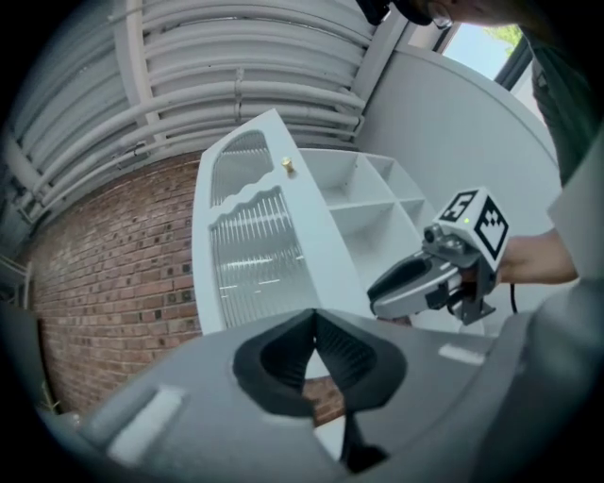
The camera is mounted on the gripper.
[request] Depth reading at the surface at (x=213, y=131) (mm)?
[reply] 751
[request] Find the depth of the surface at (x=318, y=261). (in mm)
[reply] 189
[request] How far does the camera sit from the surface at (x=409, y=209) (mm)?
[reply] 649
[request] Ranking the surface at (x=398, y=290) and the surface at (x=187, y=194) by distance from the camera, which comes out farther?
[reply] surface at (x=187, y=194)
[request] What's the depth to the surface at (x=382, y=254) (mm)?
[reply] 639
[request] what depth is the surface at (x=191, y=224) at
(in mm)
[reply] 606
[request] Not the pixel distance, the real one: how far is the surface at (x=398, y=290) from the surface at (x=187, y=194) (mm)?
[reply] 1011
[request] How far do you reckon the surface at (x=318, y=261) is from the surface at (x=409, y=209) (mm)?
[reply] 715
